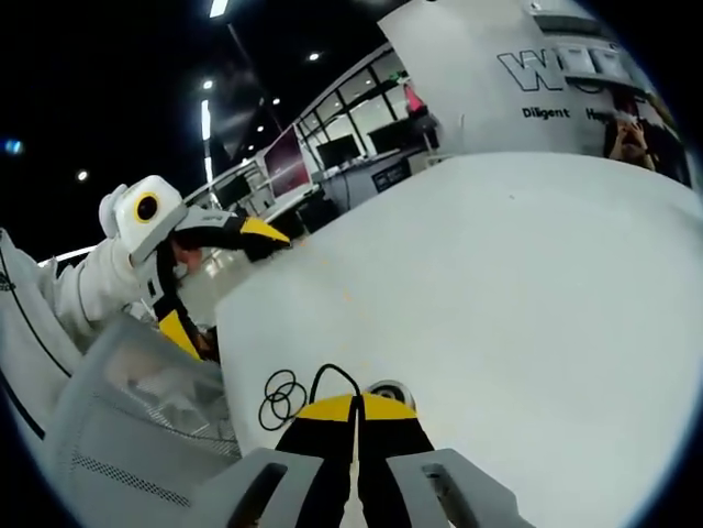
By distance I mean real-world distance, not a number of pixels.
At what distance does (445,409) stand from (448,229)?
300mm

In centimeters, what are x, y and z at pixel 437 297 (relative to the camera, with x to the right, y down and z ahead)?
(9.2, 2.0, 24.5)

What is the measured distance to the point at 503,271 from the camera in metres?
0.23

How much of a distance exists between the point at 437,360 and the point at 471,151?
7.357ft

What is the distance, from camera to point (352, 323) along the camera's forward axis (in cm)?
27.0

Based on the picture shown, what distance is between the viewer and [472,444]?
0.11 metres

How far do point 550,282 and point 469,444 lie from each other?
0.604 feet

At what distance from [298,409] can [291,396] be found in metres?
0.02

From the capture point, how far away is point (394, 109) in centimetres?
274.7

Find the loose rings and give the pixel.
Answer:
[282, 399]

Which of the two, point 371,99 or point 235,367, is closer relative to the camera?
point 235,367

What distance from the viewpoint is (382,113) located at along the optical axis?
2.95m

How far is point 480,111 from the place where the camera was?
1.40 meters

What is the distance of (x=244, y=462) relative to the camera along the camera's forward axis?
0.149ft

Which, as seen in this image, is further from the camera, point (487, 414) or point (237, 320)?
point (237, 320)

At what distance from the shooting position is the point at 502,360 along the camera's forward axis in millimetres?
152

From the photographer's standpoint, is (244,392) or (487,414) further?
(244,392)

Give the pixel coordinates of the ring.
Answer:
(327, 371)

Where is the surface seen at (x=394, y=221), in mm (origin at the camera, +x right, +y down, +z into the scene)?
(87, -125, 488)
